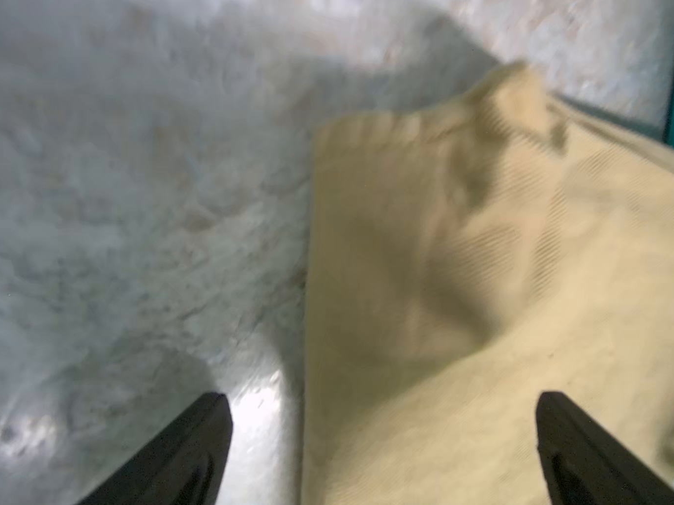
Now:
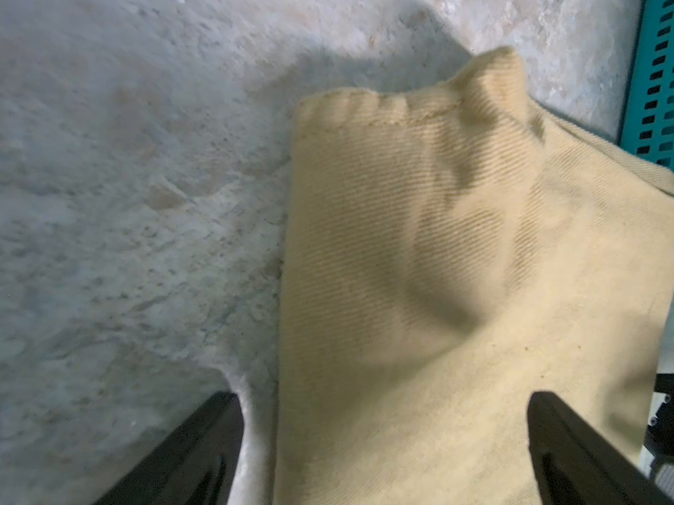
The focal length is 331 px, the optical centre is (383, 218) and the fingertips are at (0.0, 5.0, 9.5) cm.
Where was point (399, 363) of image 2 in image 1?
[415, 371]
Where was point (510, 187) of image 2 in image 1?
[526, 203]
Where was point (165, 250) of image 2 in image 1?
[200, 267]
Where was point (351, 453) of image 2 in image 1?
[370, 453]
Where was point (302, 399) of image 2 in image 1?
[323, 402]
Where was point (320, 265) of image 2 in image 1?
[339, 281]
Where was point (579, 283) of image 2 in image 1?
[611, 289]
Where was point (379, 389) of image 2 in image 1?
[395, 394]
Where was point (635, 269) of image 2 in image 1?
out of view
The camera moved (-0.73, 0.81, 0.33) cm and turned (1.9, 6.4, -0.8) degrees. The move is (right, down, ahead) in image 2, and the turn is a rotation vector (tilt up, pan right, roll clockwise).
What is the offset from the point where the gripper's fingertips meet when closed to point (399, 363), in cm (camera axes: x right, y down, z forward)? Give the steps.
Same point in image 1: (415, 371)
Lens distortion: small
Without the rotation = (415, 371) rotated by (-1.9, -6.4, 0.8) degrees = (376, 384)
Shift in x = 376 - 399 = -23 px
Pixels from centre = 376 - 383 = -7 px
Depth = (focal length × move right - pixels from centre × move ahead) / shift = (331 × (-0.73) - (-7) × 0.33) / (-23) = (-241.63 - (-2.31)) / (-23) = -239.32 / (-23) = 10.4 cm
Right of the camera ≈ 0.5 cm
Down from the camera ≈ 4.3 cm
From the fingertips = (right, down, depth) - fingertips = (0.5, 4.3, 10.4) - (0.0, 5.0, 9.5) = (0.5, -0.7, 0.9) cm
Between the fingers? maybe
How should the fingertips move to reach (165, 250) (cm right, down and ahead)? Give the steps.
Same point in image 1: (200, 267)
Lens distortion: small
Without the rotation = (200, 267) rotated by (-1.9, -6.4, 0.8) degrees = (146, 279)
Shift in y = 279 - 250 = 29 px
Pixels from centre = 279 - 218 = 61 px
Depth = (focal length × move down - pixels from centre × move ahead) / shift = (331 × 0.81 - 61 × 0.33) / 29 = (268.11 - 20.13) / 29 = 247.98 / 29 = 8.6 cm
Right of the camera = (x - centre x) × depth / focal length = (165 - 383) × 8.6 / 331 = -5.7 cm
Down from the camera = (y - centre y) × depth / focal length = (250 - 218) × 8.6 / 331 = 0.8 cm
From the fingertips = (right, down, depth) - fingertips = (-5.7, 0.8, 8.6) - (0.0, 5.0, 9.5) = (-5.7, -4.2, -0.9) cm
Between the fingers? no
